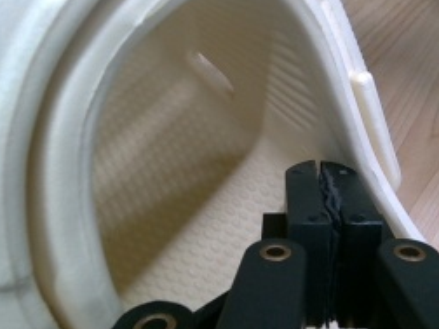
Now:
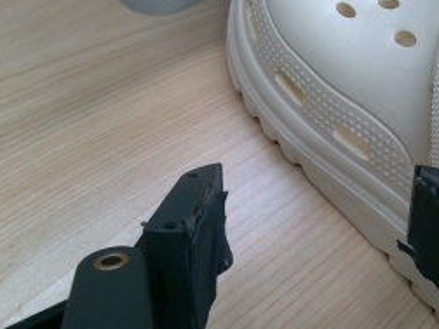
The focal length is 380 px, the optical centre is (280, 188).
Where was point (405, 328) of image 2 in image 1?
out of view
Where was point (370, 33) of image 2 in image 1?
out of view
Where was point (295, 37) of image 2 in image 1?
out of view
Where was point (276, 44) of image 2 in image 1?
out of view
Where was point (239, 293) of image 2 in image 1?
out of view
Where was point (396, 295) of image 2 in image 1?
out of view
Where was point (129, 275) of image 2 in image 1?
on the gripper
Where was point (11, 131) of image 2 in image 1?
out of view
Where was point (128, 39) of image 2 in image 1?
out of view
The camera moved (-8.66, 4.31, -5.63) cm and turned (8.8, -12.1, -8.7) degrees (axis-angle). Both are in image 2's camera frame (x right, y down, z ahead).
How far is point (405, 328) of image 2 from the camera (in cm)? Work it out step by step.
In image 1: out of view, so can't triangulate
Estimated depth ≈ 16.6 cm
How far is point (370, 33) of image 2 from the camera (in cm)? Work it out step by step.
In image 1: out of view, so can't triangulate
Estimated depth ≈ 13.9 cm
